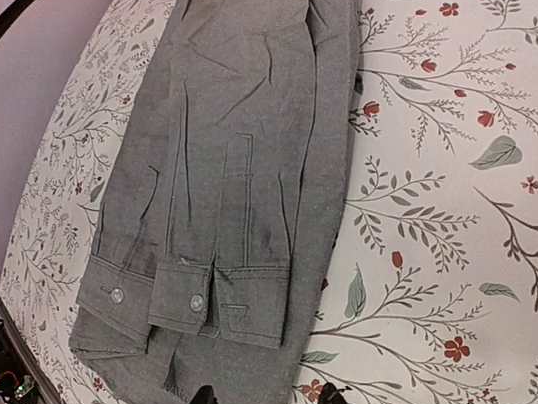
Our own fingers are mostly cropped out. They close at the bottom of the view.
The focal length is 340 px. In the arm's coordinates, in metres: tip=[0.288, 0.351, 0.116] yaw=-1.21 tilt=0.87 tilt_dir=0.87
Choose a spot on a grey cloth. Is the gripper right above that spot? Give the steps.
Grey cloth: at (223, 206)
Going straight down, the gripper lands at: (360, 357)
Error right in the image: about -0.088 m
Error up in the image: about 0.106 m
Image right, in the arm's axes = (cos(yaw), sin(yaw)) = (cos(-1.21), sin(-1.21)) = (0.353, -0.936)
Image up, in the arm's axes = (-sin(yaw), cos(yaw)) = (0.936, 0.353)
Move = error right * image right + error up * image up = -0.088 * (0.353, -0.936) + 0.106 * (0.936, 0.353) = (0.068, 0.120) m
Goal = tip + move = (0.288, 0.351) + (0.068, 0.120) = (0.356, 0.471) m
Distance to move = sqrt(0.068^2 + 0.120^2) = 0.138 m
Lined up (within 0.02 m)? 0.138 >= 0.02, so no
